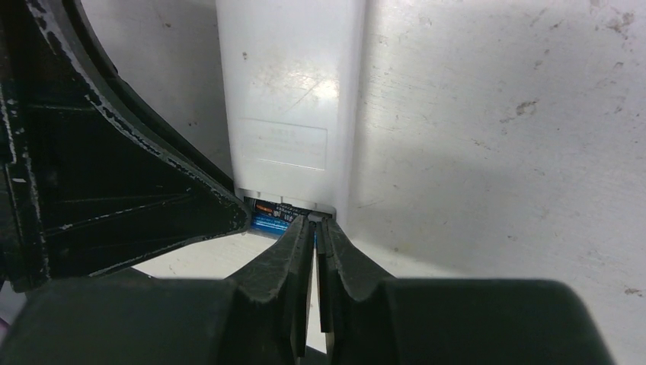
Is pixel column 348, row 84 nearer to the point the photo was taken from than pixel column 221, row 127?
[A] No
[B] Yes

B

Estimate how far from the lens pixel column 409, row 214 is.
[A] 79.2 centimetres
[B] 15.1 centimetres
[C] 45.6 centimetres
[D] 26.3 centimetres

B

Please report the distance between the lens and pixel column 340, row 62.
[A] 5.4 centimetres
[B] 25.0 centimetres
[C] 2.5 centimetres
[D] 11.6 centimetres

D

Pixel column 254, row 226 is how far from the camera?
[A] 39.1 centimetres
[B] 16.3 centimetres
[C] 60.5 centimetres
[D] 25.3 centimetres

B

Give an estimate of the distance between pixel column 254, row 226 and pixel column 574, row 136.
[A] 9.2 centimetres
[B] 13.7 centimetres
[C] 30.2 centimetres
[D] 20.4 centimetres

B

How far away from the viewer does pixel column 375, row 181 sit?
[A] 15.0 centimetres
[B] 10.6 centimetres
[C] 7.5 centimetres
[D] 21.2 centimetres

A

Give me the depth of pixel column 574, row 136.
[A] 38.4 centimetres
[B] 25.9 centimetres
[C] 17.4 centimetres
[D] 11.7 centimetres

D

